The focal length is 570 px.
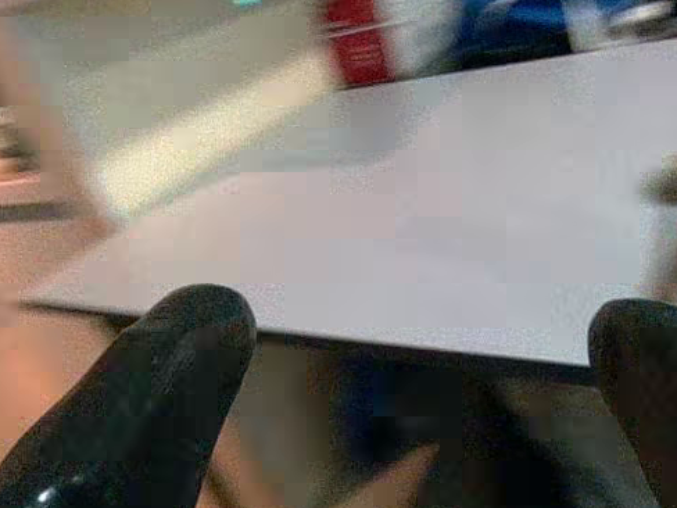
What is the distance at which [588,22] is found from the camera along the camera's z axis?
0.86 m

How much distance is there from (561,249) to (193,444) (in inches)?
15.43

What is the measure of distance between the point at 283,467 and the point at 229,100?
61.2cm

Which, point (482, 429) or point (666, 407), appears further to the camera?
point (482, 429)

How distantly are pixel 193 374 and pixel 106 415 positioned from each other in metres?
0.01

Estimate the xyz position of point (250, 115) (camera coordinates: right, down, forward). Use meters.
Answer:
(-0.143, -0.226, 0.937)

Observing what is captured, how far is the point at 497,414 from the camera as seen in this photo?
0.86 m

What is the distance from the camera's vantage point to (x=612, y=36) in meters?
0.85

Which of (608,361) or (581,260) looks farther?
(581,260)

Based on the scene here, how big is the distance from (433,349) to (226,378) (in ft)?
0.98

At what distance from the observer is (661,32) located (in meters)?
0.87

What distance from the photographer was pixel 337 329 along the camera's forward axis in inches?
16.78

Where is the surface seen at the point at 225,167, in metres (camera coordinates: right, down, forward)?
(-0.173, -0.133, 0.885)

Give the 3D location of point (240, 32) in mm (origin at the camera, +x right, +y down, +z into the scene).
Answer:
(-154, -352, 910)

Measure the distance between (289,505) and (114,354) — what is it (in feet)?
3.30

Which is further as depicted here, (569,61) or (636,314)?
(569,61)

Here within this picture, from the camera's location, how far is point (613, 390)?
0.300 feet

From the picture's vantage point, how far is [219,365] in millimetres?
88

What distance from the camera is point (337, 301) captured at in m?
0.46

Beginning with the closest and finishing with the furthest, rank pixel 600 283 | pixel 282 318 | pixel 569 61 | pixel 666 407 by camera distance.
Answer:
pixel 666 407
pixel 600 283
pixel 282 318
pixel 569 61

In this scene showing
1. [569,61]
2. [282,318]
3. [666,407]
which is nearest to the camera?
[666,407]

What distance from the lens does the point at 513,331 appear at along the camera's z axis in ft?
1.19
